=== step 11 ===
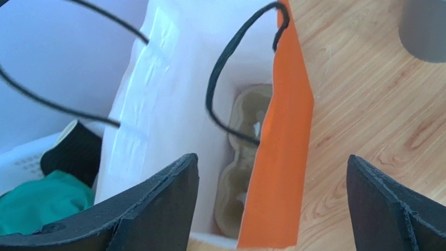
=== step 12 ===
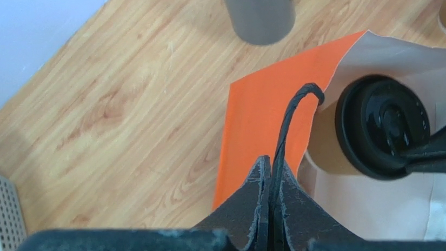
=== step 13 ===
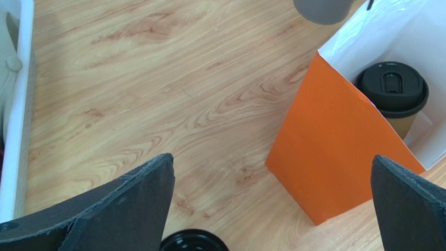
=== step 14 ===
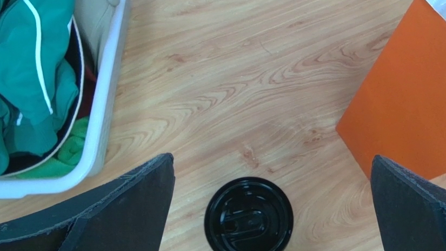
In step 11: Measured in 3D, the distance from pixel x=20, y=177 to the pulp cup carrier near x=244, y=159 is 0.326 meters.
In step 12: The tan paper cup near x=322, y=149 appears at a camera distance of 0.284 meters.
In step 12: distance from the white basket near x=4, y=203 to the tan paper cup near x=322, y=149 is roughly 0.451 meters
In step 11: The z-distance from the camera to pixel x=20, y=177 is 0.555 meters.
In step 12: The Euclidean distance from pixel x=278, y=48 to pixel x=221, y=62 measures 0.095 meters.
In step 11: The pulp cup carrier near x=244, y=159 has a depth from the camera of 0.516 meters.
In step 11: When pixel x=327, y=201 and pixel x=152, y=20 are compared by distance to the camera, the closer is pixel x=152, y=20.
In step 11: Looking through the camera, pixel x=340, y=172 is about 0.467 meters away.
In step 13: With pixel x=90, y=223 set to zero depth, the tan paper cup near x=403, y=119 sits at 0.306 meters.
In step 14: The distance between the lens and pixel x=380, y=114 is 0.322 meters.
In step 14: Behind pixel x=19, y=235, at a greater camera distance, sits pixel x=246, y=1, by 0.470 meters.
